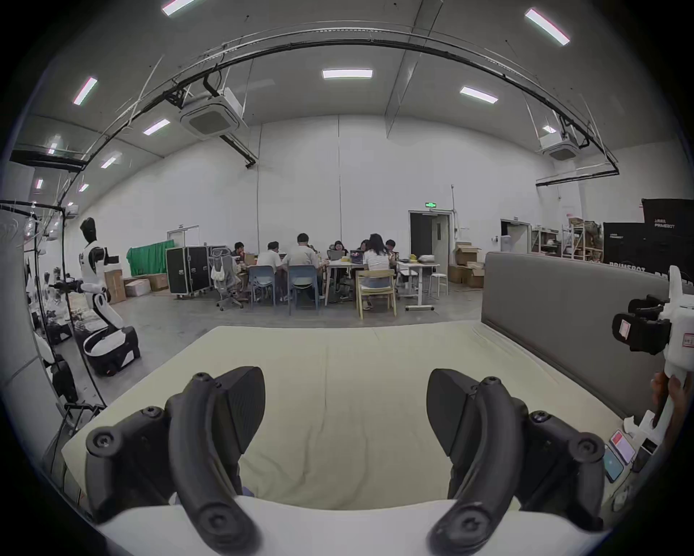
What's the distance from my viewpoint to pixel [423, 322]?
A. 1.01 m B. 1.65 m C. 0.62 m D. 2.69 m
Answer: D
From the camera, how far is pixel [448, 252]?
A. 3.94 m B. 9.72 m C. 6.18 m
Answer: C
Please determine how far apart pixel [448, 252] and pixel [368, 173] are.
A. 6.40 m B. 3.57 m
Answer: B
